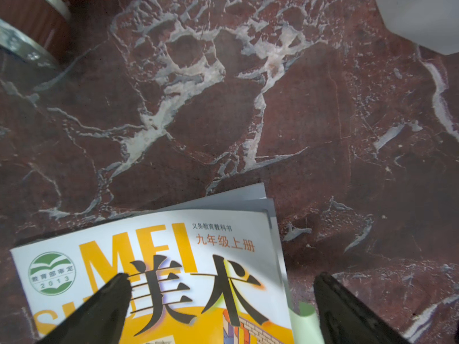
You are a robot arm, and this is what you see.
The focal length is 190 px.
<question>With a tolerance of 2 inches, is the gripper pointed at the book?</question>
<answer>Yes</answer>
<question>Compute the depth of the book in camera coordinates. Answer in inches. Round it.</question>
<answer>5</answer>
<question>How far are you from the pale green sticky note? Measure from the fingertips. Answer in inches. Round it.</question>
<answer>2</answer>
